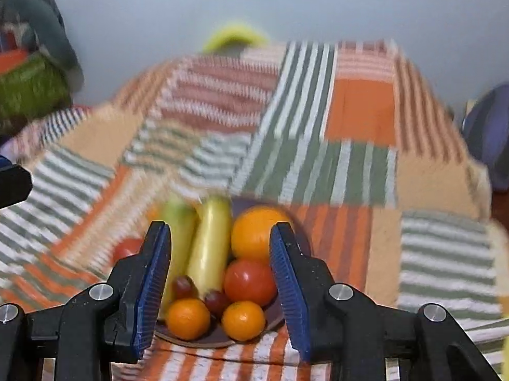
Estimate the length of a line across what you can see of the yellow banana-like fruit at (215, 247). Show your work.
True span ≈ 3.5 cm
Edge pixels: (192, 243), (229, 250)
Span in the image = √((229 − 192)² + (250 − 243)²) = 38 px
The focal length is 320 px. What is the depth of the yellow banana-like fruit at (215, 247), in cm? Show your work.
Depth = focal length × true span ÷ span in the image = 320 × 3.5 ÷ 38 = 29.5 cm
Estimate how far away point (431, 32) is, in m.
1.061
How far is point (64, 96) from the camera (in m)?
1.656
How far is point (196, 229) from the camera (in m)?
0.299
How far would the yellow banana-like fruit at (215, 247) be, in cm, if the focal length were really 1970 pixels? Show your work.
Depth = focal length × true span ÷ span in the image = 1970 × 3.5 ÷ 38 = 181.4 cm
